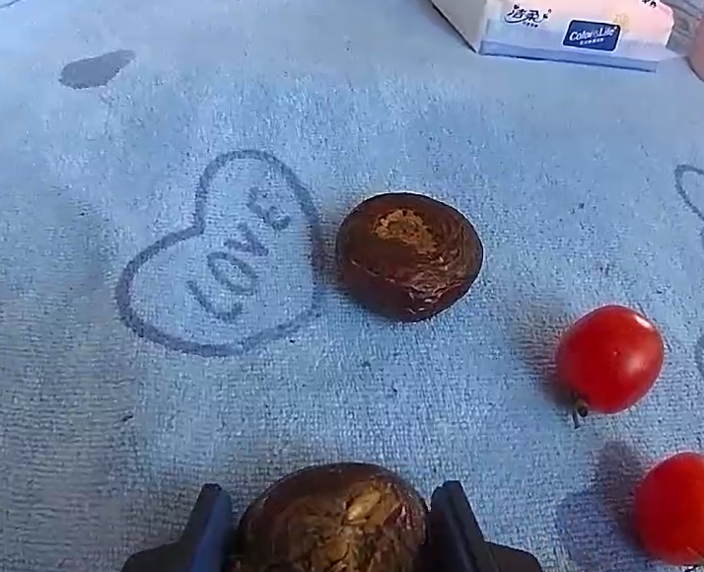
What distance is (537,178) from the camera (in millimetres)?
214

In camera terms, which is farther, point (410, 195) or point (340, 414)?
point (410, 195)

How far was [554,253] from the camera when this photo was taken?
0.622 feet

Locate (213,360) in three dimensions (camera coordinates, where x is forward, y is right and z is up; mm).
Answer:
(148, -35, -18)

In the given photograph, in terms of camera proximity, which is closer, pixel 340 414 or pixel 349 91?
pixel 340 414

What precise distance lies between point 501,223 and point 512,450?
0.266ft

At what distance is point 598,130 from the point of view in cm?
24.5

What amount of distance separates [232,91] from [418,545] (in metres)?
0.182

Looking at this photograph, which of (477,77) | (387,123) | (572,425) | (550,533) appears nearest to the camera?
(550,533)

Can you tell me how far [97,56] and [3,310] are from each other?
0.458ft

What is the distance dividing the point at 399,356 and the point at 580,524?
0.063m

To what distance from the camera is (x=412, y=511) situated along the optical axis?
107 millimetres

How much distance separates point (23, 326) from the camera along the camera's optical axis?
0.145 m

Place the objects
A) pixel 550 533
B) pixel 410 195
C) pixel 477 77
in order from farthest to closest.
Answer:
pixel 477 77 → pixel 410 195 → pixel 550 533

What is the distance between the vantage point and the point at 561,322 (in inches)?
6.75

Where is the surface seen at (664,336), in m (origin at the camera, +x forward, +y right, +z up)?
(0.174, 0.099, -0.014)

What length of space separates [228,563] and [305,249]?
3.83 inches

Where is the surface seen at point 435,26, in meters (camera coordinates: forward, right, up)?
(0.293, 0.043, 0.135)

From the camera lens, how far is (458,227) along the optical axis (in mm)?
163

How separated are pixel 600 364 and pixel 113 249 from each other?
13.6 cm

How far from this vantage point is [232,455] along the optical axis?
0.433 feet

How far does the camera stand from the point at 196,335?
0.498ft
